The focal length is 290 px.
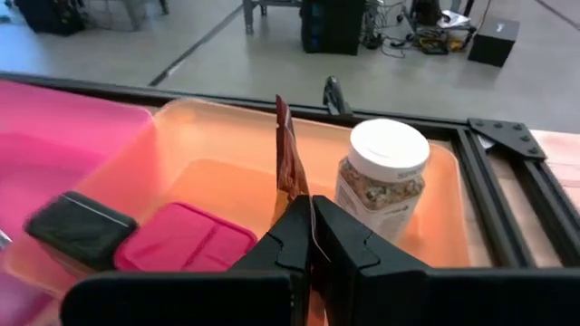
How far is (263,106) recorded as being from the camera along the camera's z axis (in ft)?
1.22

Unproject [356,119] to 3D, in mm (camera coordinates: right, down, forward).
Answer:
(80, -48, 349)

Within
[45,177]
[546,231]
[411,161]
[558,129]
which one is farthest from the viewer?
[558,129]

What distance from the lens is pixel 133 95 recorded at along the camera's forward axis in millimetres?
394

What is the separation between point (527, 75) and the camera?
238.0 cm

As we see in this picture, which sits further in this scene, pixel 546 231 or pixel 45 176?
pixel 45 176

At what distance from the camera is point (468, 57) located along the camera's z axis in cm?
259.0

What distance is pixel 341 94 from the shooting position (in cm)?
35.3

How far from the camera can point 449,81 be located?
2.32 meters

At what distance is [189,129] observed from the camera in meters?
0.30

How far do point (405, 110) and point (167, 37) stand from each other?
234.1 centimetres

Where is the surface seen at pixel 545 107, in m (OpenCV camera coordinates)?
(1.813, -0.377, 2.062)

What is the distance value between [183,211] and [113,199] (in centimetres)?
10.2

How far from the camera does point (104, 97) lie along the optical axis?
0.40 meters

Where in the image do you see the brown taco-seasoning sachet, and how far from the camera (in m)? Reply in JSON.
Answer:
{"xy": [290, 163], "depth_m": 0.117}

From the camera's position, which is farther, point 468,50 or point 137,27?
point 137,27

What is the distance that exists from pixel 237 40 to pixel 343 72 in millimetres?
1134

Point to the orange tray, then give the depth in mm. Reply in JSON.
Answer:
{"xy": [208, 144], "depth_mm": 316}

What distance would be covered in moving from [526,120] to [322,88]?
1394 mm
